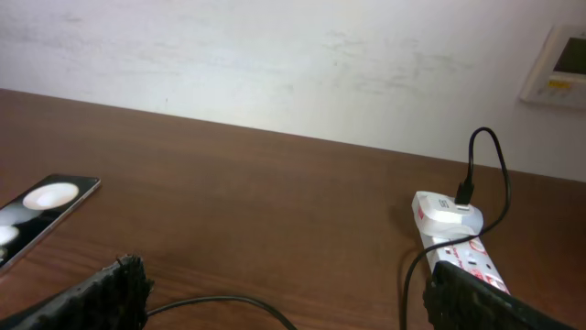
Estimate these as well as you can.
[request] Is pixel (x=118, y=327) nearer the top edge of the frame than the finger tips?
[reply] No.
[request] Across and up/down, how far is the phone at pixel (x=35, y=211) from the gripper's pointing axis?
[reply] You'd move 299 mm to the left and 122 mm down.
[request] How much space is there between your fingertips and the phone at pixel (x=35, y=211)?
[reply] Around 389 mm to the phone at pixel (x=35, y=211).
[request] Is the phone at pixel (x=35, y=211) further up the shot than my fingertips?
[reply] Yes.
